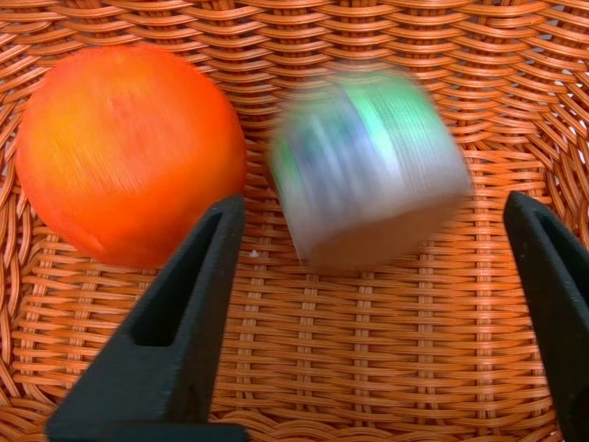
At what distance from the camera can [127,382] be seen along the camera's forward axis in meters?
0.068

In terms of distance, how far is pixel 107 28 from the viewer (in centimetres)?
18.0

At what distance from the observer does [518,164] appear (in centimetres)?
19.6

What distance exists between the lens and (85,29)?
18.2 centimetres

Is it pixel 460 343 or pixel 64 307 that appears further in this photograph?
pixel 64 307

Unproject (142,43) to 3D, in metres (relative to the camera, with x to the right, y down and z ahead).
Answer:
(-0.060, -0.070, 0.185)

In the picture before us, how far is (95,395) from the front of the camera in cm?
6.7

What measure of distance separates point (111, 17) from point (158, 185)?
75mm

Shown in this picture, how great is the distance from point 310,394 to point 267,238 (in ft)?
0.225

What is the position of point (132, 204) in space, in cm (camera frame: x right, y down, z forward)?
(-5.1, -0.5, 14.9)

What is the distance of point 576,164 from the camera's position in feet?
0.586

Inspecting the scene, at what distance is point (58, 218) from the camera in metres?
0.152

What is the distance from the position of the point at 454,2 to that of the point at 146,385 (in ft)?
0.490

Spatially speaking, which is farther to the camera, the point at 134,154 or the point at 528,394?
the point at 528,394

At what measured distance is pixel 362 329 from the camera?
0.609ft

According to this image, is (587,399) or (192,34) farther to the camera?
(192,34)

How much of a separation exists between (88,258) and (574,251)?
0.193 metres
